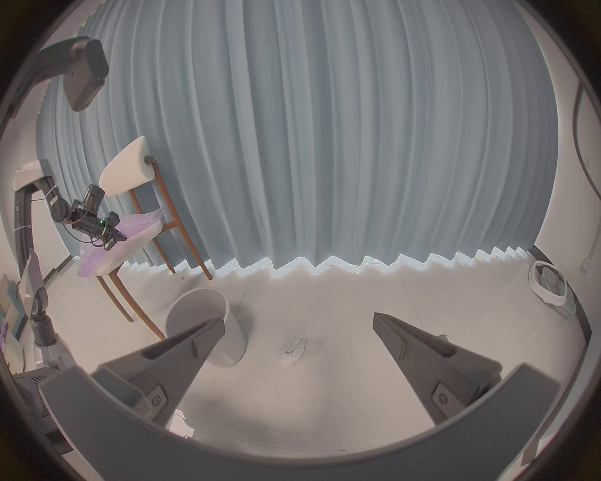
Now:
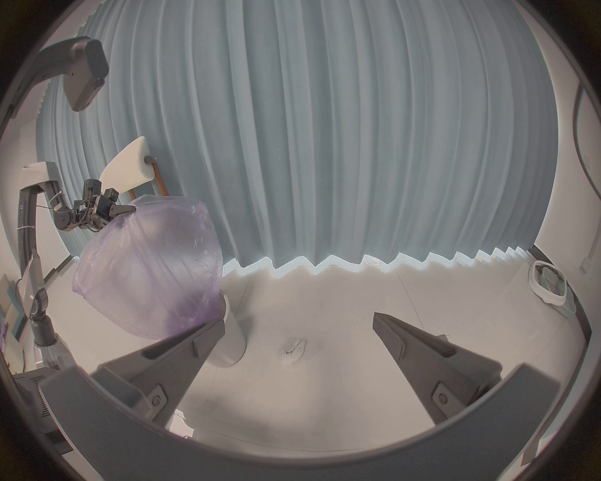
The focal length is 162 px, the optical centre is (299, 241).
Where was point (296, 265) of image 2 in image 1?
[296, 265]
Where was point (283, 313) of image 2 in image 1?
[283, 313]
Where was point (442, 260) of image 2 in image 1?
[443, 260]
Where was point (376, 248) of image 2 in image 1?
[376, 249]
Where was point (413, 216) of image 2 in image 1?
[413, 216]
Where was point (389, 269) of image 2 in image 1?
[390, 270]
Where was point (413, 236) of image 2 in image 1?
[414, 237]
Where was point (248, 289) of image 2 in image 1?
[248, 289]
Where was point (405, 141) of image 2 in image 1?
[406, 142]
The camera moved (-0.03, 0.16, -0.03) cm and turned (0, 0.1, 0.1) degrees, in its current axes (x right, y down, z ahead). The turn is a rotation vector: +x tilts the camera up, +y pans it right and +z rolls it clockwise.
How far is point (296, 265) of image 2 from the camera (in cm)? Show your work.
Match in image 1: (296, 265)
Lens distortion: small
Without the rotation = (296, 265) rotated by (0, -0.1, -0.1) degrees = (296, 265)
Parallax in x = 296 − 296 = 0 px, too small to triangulate
Estimated depth ≈ 92.6 cm
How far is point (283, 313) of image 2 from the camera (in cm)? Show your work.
Match in image 1: (283, 313)
Lens distortion: small
Without the rotation = (283, 313) rotated by (0, -0.1, -0.1) degrees = (283, 313)
Parallax in x = 283 − 283 = 0 px, too small to triangulate
Estimated depth ≈ 66.5 cm
